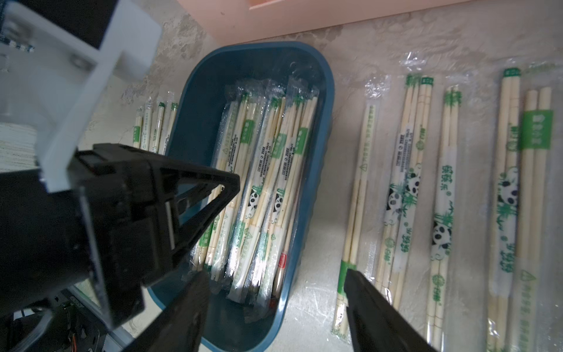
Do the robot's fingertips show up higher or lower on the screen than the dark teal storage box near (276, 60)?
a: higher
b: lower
b
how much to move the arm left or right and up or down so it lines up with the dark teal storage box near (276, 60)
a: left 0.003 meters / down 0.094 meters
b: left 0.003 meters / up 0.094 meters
b
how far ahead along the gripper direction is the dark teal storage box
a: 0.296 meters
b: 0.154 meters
b
